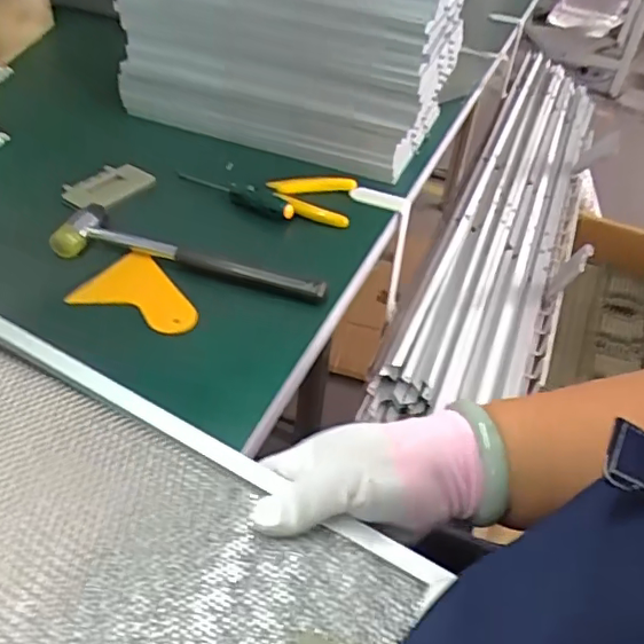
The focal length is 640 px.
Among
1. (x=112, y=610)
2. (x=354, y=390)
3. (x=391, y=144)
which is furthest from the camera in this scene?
(x=354, y=390)

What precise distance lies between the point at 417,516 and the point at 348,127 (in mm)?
435

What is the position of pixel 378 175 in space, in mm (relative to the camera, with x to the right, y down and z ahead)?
(61, -158, 691)

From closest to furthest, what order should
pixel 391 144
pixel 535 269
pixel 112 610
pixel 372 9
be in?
pixel 112 610 → pixel 372 9 → pixel 391 144 → pixel 535 269

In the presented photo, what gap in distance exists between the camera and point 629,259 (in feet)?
3.342

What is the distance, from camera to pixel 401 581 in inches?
12.78

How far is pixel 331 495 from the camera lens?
32.3cm

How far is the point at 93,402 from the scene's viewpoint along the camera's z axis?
38.6 cm

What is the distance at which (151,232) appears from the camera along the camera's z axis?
0.649 m

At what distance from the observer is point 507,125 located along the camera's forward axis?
1060 mm

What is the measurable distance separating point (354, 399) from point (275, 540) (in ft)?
3.544

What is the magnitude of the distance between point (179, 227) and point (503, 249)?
46.5 cm

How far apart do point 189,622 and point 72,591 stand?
0.212ft

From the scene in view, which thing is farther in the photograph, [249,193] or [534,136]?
[534,136]

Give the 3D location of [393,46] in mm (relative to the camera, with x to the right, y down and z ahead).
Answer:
(67, -257, 596)

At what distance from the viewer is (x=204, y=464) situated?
362 millimetres

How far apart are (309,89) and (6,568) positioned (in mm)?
513

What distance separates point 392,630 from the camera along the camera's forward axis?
0.307 m

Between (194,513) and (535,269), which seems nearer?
(194,513)

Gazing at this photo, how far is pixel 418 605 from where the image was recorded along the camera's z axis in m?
0.317

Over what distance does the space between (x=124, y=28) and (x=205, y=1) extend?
105 mm

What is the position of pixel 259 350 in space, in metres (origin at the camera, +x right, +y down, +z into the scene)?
(-0.055, 0.025, 0.560)

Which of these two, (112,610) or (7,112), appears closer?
(112,610)
